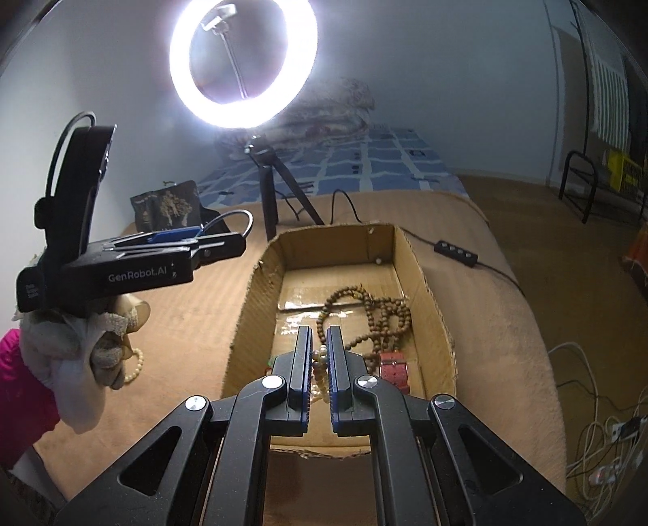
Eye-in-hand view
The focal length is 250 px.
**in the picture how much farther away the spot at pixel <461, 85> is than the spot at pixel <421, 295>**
783 millimetres

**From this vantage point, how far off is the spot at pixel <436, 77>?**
1026 millimetres

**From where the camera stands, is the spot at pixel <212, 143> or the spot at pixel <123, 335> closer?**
the spot at pixel <123, 335>

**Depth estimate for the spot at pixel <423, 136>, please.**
1303 millimetres

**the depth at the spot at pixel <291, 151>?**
1033 millimetres

